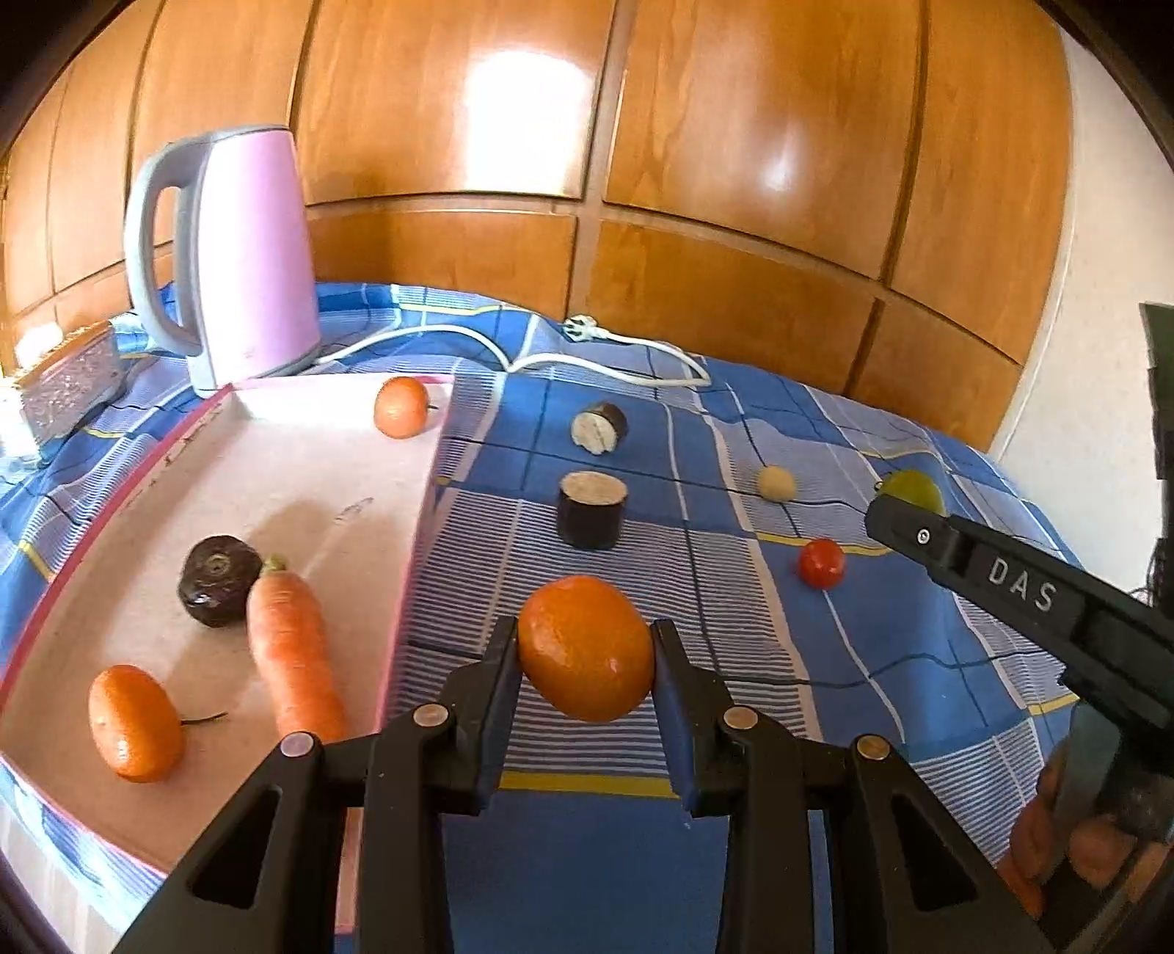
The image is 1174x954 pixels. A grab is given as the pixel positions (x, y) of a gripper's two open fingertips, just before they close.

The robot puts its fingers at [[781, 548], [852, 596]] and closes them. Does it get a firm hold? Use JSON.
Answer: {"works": true}

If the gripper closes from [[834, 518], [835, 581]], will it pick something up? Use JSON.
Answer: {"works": false, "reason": "finger_hits_object"}

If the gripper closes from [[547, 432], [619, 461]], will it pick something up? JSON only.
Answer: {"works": false, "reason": "misses"}

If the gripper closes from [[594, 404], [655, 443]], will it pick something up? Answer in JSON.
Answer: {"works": false, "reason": "slips"}

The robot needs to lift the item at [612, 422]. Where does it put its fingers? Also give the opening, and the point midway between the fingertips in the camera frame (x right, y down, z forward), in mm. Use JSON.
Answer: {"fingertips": [[564, 426], [633, 432]], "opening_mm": 47, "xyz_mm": [11, -55, 301]}

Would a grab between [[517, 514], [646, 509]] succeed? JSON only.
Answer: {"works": true}

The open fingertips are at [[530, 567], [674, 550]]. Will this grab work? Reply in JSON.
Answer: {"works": false, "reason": "misses"}

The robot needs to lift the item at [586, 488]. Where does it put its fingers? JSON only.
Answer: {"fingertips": [[535, 507], [641, 529]]}

